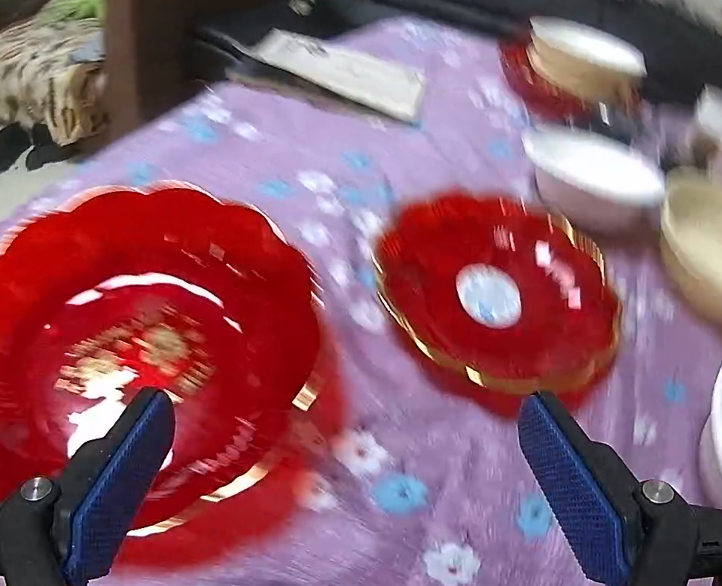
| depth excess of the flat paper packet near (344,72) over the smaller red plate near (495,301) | 177 mm |
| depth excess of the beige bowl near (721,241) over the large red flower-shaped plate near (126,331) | 95 mm |
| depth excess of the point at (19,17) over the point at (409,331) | 1722 mm |
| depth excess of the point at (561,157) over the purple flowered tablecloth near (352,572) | 194 mm |
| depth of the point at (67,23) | 1578 mm |
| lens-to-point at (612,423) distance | 241 mm |
